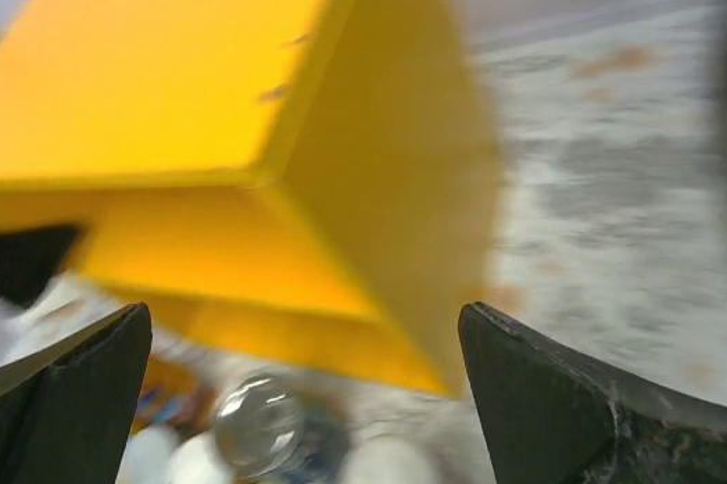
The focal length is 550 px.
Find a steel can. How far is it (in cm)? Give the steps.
Location: (260, 423)
Edges: (264, 479), (294, 392)
Size in pixels = sqrt((294 - 264)^2 + (479 - 392)^2) = 92 px
Physical size: about 6.9 cm
Depth = focal length * physical size / size in pixels = 550 * 6.9 / 92 = 41.2 cm
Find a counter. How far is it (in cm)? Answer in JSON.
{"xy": [616, 187], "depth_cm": 50.3}
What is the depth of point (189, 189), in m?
0.492
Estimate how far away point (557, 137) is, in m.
0.559
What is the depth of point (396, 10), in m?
0.305
